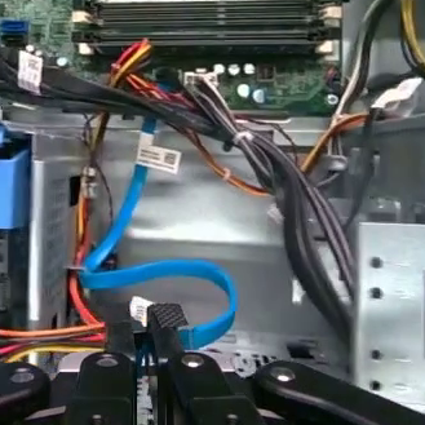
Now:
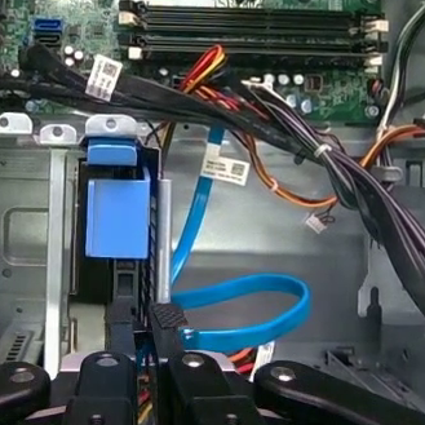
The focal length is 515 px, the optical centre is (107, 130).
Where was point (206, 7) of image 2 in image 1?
[160, 2]
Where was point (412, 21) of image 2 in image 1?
[374, 6]
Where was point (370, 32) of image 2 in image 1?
[325, 20]
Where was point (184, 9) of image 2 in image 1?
[138, 5]
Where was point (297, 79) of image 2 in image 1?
[248, 69]
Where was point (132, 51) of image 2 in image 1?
[82, 46]
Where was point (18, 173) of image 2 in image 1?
out of view
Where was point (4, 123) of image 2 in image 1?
out of view
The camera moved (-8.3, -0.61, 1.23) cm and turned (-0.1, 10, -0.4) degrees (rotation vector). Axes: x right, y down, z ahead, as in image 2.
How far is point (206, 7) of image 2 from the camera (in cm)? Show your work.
In image 1: (160, 2)
Lens distortion: small
Corrected for the turn = (160, 2) rotated by (0.1, -10, 0.4) degrees = (71, 1)
Parallax in x = 71 − 206 = -135 px
Pixels from centre = 71 − 107 = -36 px
Depth = (focal length × move right − pixels from centre × move ahead) ÷ parallax = (515 × (-8.3) − (-36) × 1.23) ÷ (-135) = (-4274.5 − (-44.28)) ÷ (-135) = -4230.22 ÷ (-135) = 31.3 cm
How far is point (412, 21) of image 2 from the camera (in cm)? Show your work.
In image 1: (374, 6)
Lens distortion: small
Corrected for the turn = (374, 6) rotated by (0.1, -10, 0.4) degrees = (269, 15)
Parallax in x = 269 − 412 = -143 px
Pixels from centre = 269 − 107 = 162 px
Depth = (focal length × move right − pixels from centre × move ahead) ÷ parallax = (515 × (-8.3) − 162 × 1.23) ÷ (-143) = (-4274.5 − 199.26) ÷ (-143) = -4473.76 ÷ (-143) = 31.3 cm
